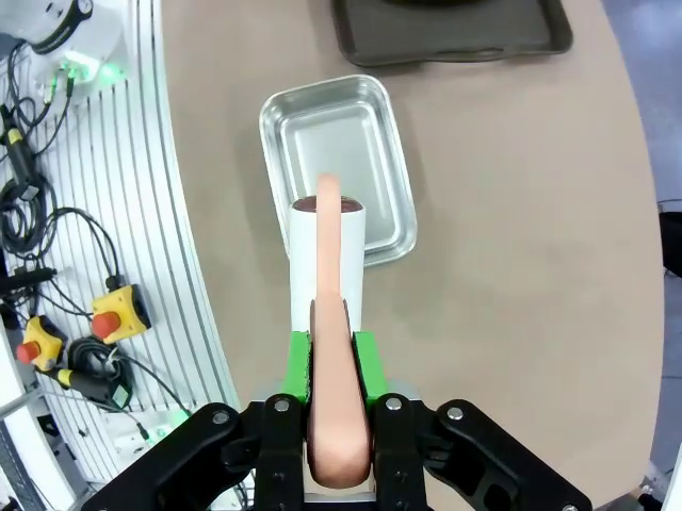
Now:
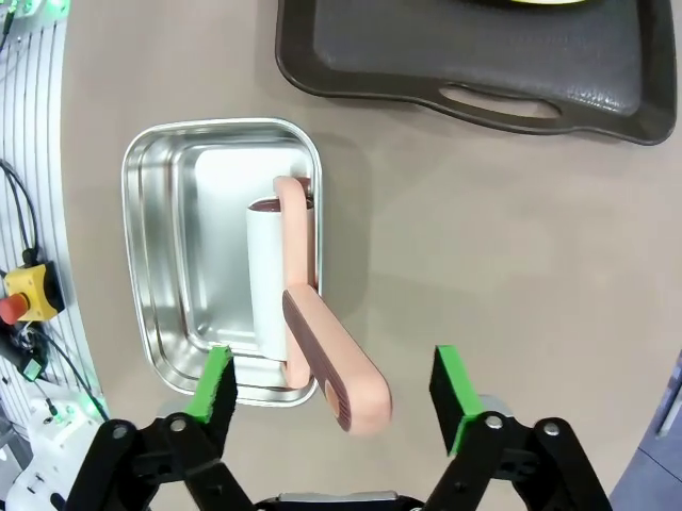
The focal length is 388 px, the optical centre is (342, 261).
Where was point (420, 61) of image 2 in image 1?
[417, 43]
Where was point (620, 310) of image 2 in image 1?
[592, 163]
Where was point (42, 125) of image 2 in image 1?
[114, 168]
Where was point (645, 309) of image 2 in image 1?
[609, 159]
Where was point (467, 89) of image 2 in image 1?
[448, 52]
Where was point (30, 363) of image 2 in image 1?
[118, 389]
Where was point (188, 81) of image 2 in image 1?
[277, 80]
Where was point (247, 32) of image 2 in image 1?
[311, 46]
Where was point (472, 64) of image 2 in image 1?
[446, 38]
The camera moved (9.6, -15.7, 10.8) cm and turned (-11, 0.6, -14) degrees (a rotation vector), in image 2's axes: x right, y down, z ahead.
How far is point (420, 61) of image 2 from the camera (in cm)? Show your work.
Match in image 1: (417, 43)
Lens distortion: too large to triangulate
Depth ≈ 22.7 cm
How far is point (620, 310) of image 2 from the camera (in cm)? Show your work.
Match in image 1: (592, 163)
Lens distortion: too large to triangulate
Depth ≈ 26.5 cm
